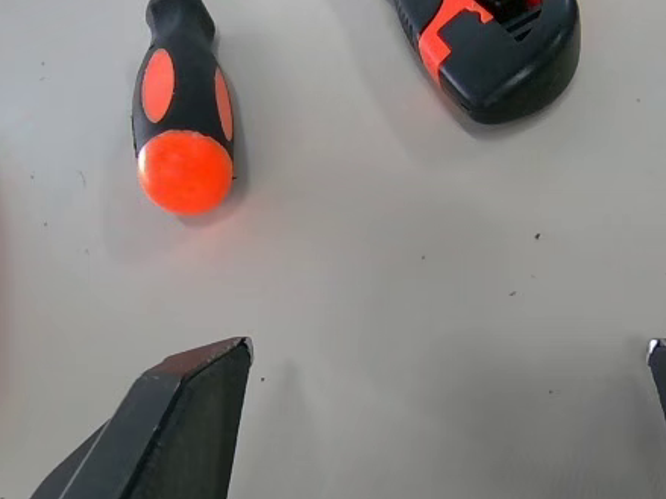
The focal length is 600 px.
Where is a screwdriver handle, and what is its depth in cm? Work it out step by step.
Pixel: (184, 108)
Edge pixels: (132, 101), (231, 101)
Size in the image = 231 - 132 = 99 px
Real size ≈ 2.4 cm
Depth = focal length × real size / size in the image = 600 × 2.4 / 99 = 14.5 cm
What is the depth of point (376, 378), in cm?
12.2
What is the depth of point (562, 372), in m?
0.113
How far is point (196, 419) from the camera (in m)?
0.077
